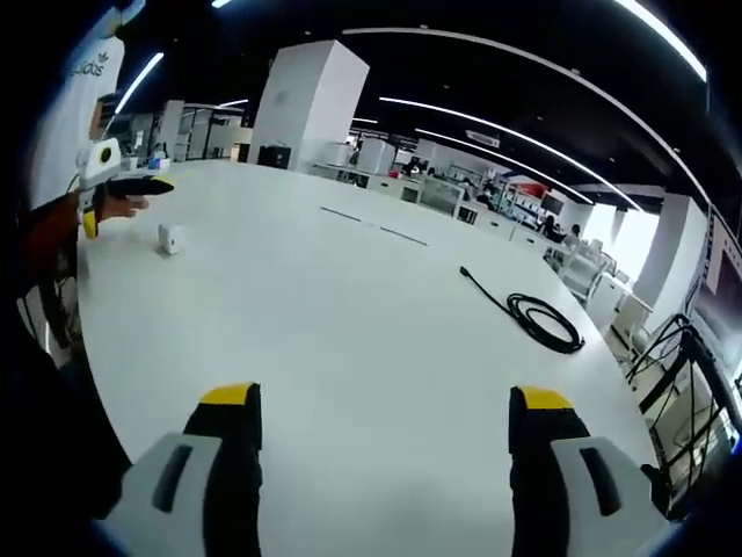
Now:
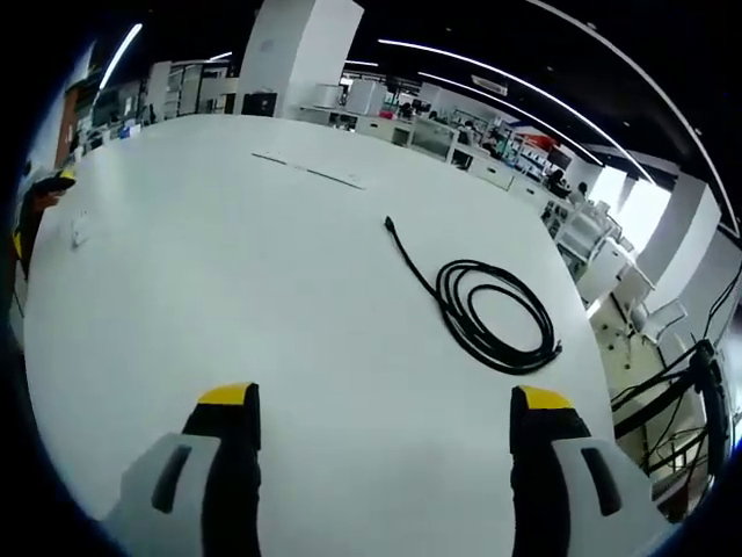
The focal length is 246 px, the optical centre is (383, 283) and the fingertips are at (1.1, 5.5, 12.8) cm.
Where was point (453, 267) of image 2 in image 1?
[511, 298]
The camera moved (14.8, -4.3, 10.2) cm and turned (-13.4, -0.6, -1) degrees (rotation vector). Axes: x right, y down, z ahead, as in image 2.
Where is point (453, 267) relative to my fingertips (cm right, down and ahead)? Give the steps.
Same point in image 1: (511, 298)
Lens distortion: too large to triangulate
Depth by eye ≈ 27.6 cm
Right of the camera ≈ 8.1 cm
Down from the camera ≈ -1.8 cm
From the fingertips = (right, down, depth) - fingertips = (8.1, -1.8, 27.6) - (1.1, 5.5, 12.8) = (7.0, -7.3, 14.8) cm
Between the fingers? no
